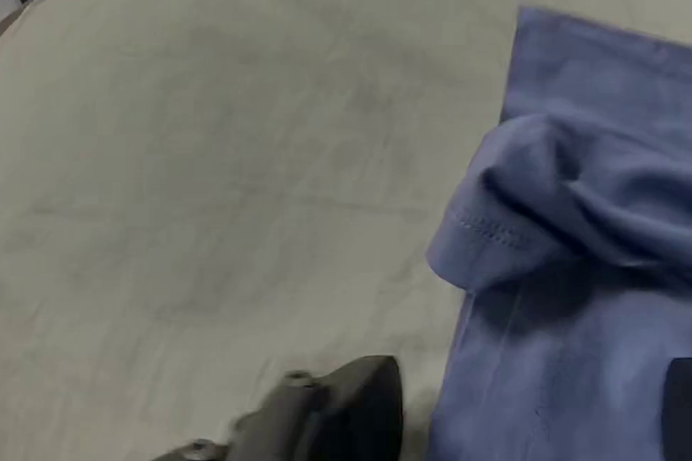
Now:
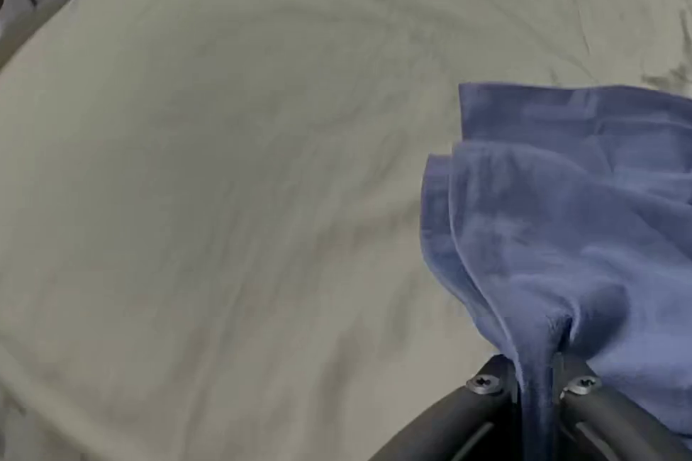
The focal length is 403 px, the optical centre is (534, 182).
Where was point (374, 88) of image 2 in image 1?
[225, 239]
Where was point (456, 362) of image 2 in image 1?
out of view
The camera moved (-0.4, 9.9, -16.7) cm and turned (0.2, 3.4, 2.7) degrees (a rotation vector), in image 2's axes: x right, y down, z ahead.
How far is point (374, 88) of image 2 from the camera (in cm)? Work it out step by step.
Same point in image 1: (225, 239)
Lens distortion: too large to triangulate
Estimated depth ~ 28.5 cm
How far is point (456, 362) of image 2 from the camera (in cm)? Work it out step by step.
Same point in image 1: out of view, so can't triangulate
Estimated depth ~ 17.6 cm
